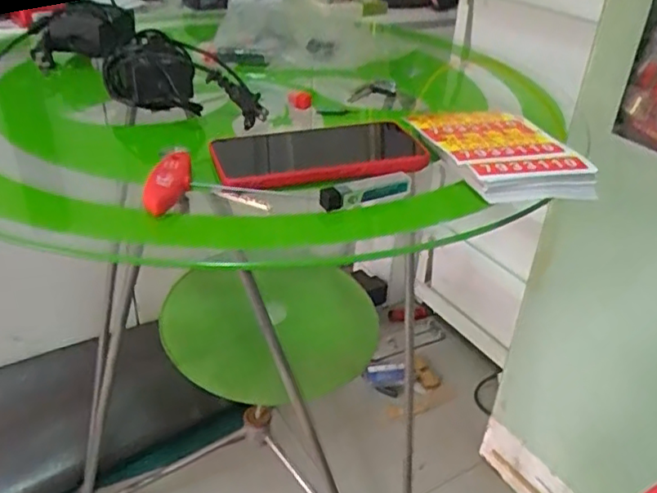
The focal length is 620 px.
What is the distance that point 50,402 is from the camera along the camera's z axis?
1069mm

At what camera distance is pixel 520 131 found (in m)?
0.525

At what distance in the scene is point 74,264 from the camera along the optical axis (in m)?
0.882

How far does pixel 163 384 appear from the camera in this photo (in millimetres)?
1059

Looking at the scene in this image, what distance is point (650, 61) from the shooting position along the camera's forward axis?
66.2cm

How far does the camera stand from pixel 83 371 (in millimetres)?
1112

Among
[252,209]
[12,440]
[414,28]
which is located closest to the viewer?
[252,209]

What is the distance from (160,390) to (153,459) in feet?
0.370

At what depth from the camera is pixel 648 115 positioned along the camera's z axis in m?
0.682

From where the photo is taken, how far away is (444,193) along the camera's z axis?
1.550ft

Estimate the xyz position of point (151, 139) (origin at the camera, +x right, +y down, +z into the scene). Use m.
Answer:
(-0.166, -0.101, 0.582)

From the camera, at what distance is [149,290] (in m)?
1.193

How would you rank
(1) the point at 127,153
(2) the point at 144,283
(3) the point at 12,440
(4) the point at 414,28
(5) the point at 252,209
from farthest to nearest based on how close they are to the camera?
(4) the point at 414,28 → (2) the point at 144,283 → (3) the point at 12,440 → (1) the point at 127,153 → (5) the point at 252,209

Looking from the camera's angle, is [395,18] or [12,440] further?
[395,18]

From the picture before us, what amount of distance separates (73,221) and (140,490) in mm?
636

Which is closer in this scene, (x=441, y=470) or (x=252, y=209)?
(x=252, y=209)

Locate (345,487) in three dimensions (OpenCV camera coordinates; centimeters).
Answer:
(2.7, 38.5, 98.6)

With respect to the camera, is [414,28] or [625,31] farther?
[414,28]

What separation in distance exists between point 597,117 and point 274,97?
384mm

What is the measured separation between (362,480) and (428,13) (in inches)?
37.14

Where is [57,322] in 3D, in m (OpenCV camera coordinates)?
(-0.471, 0.131, 1.076)

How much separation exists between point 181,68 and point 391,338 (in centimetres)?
87.1

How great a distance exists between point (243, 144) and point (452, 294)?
2.932 feet
